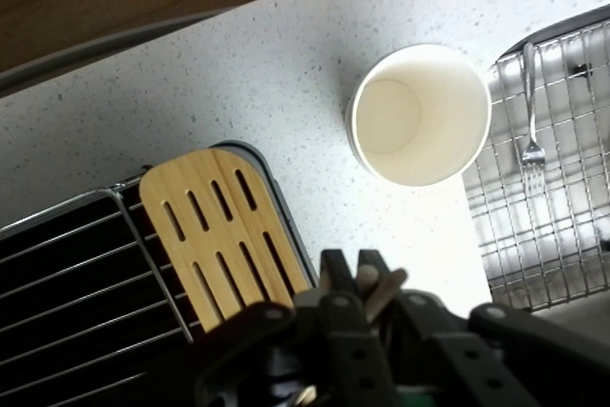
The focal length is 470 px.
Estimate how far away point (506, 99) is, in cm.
62.0
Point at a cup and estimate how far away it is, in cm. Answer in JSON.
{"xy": [418, 110], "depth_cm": 39.5}
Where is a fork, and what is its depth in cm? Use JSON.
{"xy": [533, 156], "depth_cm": 63.0}
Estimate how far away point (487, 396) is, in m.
0.084
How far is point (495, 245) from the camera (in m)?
0.680
